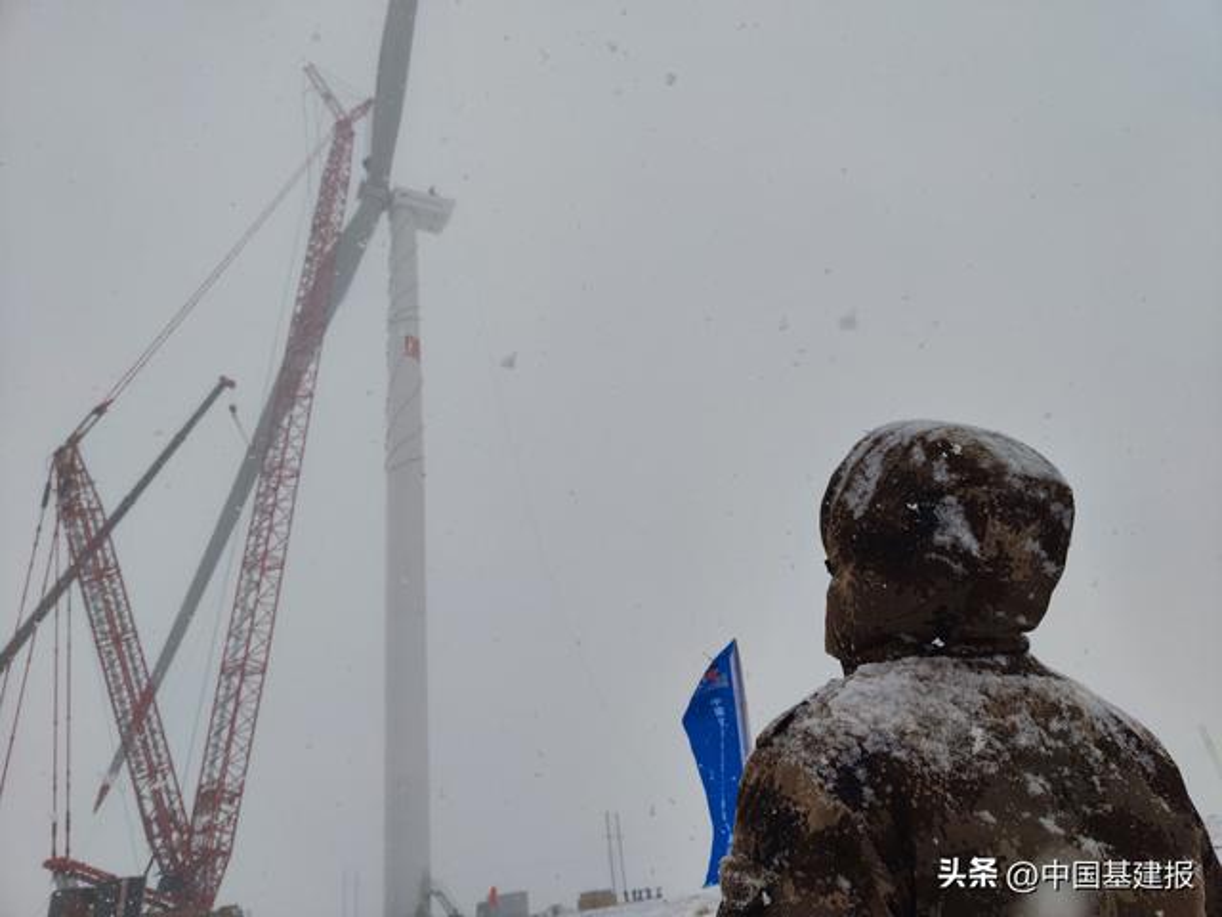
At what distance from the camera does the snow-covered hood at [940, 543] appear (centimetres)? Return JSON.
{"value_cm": 126.4}
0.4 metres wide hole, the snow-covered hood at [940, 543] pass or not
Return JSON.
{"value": true}
